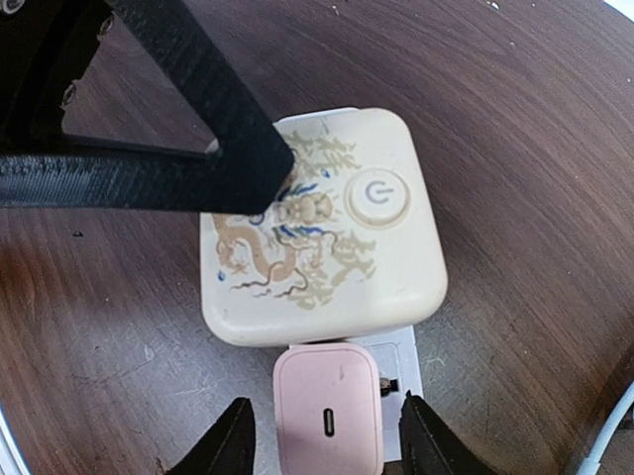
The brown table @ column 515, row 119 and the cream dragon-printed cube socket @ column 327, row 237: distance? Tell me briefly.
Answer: Straight line: 18.1 centimetres.
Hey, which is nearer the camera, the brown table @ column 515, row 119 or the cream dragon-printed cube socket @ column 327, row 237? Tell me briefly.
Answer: That's the cream dragon-printed cube socket.
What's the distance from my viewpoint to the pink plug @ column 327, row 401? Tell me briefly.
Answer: I'd estimate 8.1 centimetres.
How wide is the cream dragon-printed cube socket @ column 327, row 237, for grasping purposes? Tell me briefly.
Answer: That'd be about 5.3 centimetres.
